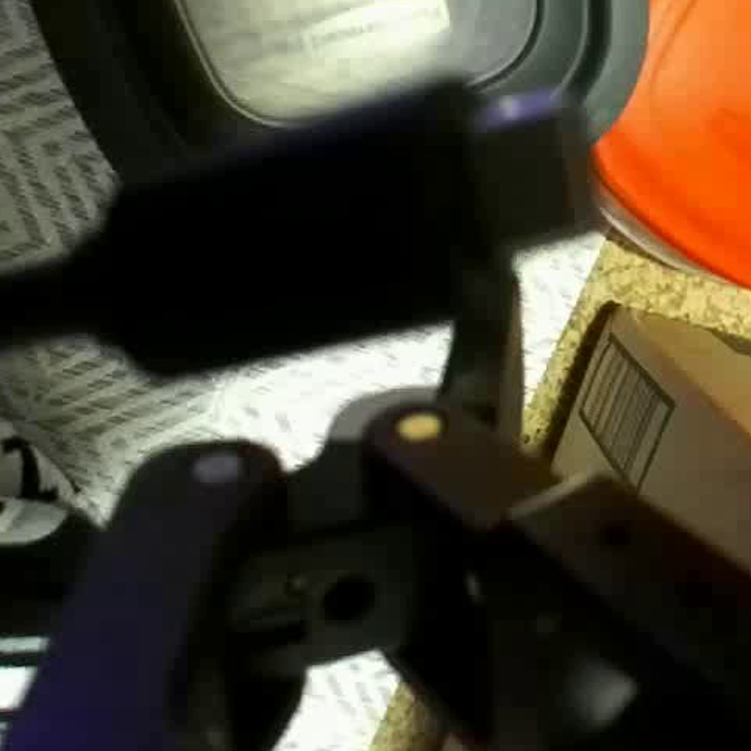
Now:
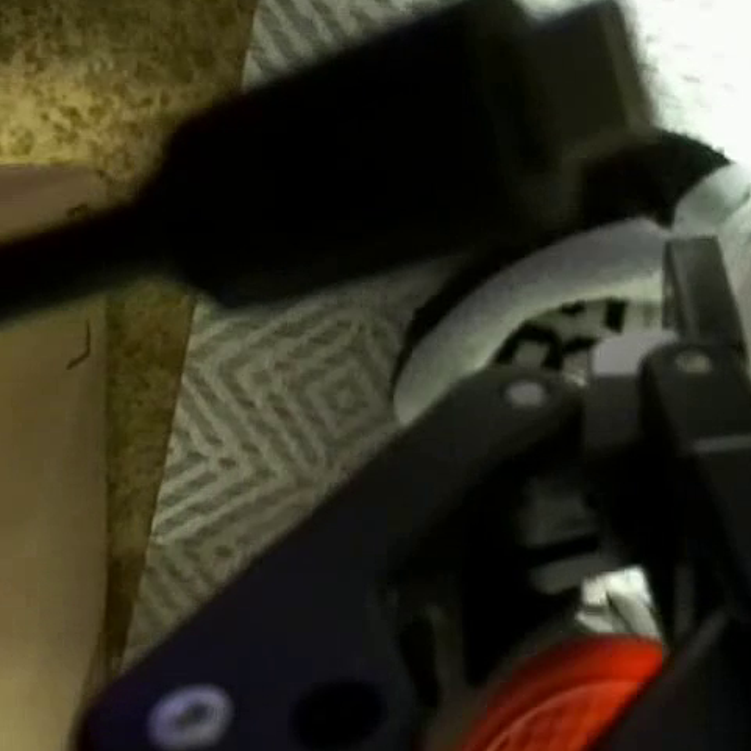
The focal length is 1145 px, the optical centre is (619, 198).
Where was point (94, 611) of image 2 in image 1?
out of view
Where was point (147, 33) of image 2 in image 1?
out of view
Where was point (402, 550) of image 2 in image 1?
on the gripper
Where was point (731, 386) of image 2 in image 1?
on the gripper
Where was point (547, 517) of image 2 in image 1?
on the gripper
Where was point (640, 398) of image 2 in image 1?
on the gripper
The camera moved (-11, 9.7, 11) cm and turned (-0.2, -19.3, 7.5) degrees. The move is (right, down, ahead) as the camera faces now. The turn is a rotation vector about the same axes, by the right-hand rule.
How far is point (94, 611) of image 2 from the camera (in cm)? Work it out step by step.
Same point in image 1: out of view, so can't triangulate
Depth by eye: about 39.4 cm
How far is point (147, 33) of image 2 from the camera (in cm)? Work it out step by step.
Same point in image 1: out of view, so can't triangulate
Depth by eye: about 36.4 cm
